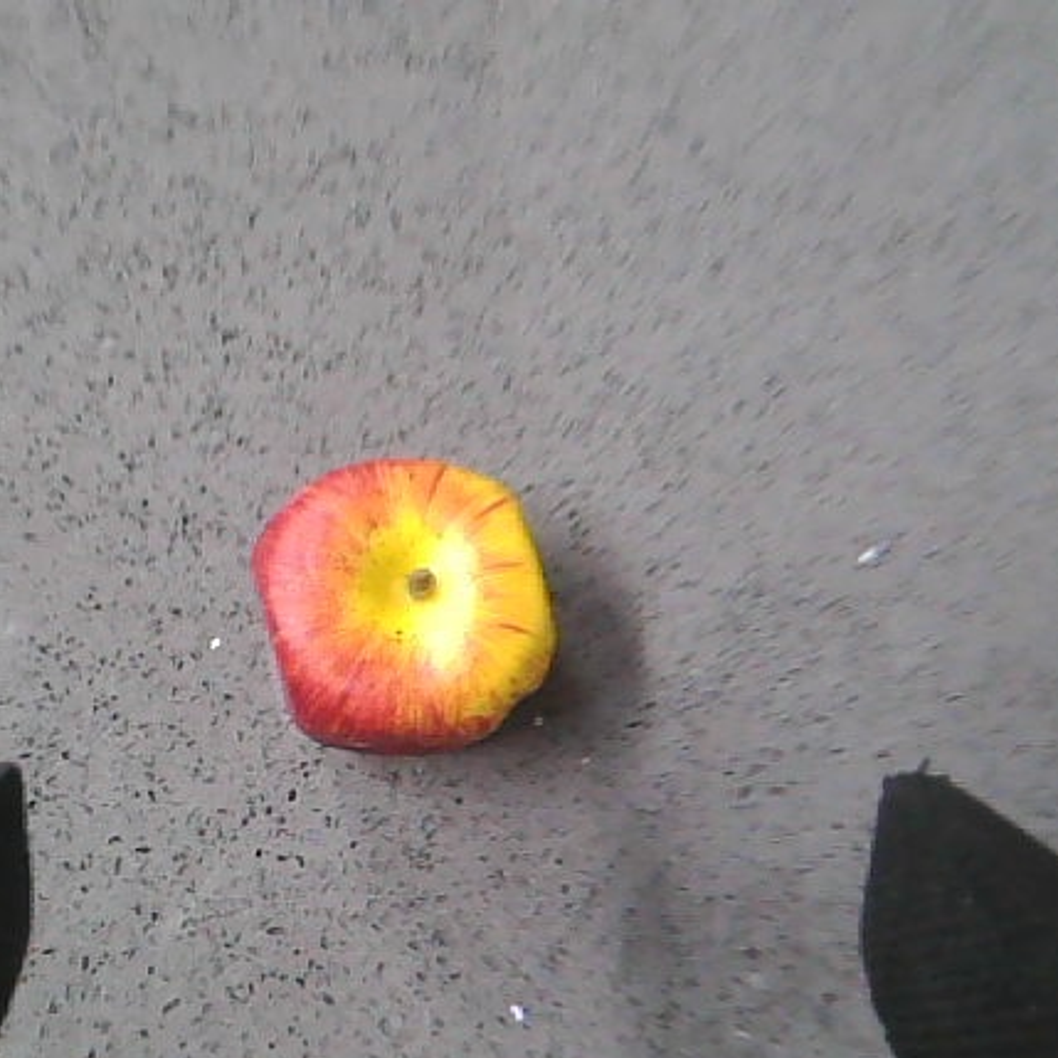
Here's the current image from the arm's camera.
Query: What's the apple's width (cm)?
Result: 5.8 cm or so.
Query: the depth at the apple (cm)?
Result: The camera is 25.6 cm from the apple.
